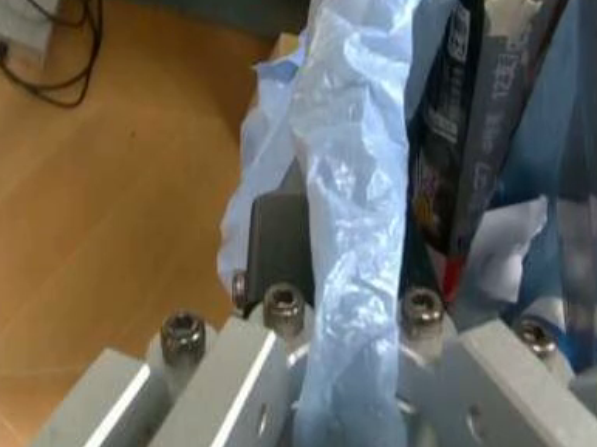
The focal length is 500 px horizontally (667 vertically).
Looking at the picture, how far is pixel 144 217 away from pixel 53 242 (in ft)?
0.541

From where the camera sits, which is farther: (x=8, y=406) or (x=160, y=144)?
(x=160, y=144)

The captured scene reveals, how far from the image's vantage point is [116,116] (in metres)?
0.989

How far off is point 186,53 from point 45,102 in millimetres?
316

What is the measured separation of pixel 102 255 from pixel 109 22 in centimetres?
39.5

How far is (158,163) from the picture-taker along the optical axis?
1.003 m

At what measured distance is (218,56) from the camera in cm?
115.4

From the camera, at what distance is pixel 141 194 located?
38.12 inches

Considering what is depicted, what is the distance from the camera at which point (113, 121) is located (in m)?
0.982

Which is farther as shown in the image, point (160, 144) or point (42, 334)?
point (160, 144)

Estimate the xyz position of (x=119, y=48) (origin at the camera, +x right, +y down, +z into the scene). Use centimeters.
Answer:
(-37.7, -27.6, 103.5)

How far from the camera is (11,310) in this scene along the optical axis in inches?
31.69

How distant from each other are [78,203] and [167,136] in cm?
21.1

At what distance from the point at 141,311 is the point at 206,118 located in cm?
35.5

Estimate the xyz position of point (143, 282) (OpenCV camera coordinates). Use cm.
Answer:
(-28.5, 8.2, 92.1)

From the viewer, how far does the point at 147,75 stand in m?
1.050

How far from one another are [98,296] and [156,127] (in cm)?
29.2

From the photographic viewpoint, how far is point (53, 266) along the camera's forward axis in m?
0.855

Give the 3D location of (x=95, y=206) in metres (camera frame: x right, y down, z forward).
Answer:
(-0.376, -0.023, 0.919)

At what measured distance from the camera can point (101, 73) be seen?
100.0 cm
